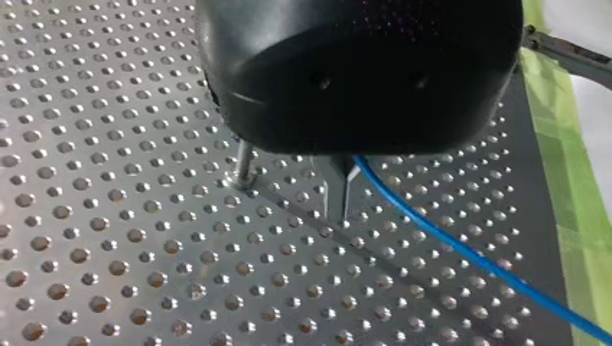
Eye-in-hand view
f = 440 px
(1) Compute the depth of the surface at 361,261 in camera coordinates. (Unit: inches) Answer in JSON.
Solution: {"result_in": 10.3}
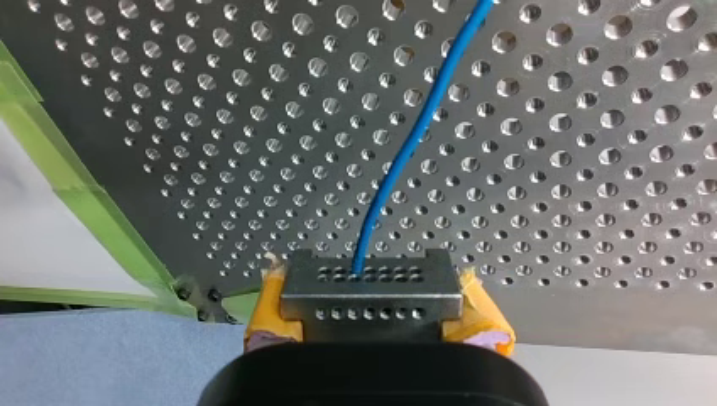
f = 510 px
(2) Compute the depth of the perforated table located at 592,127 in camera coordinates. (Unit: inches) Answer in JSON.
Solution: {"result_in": 8.6}
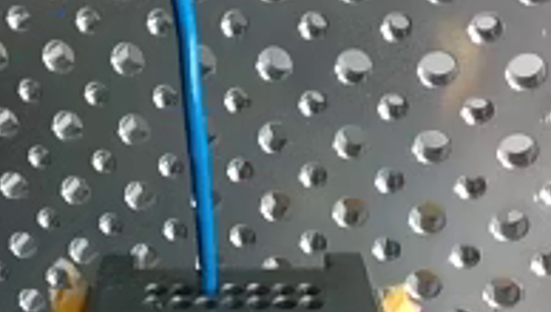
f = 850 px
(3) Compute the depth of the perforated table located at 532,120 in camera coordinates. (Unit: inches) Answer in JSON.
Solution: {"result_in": 8.3}
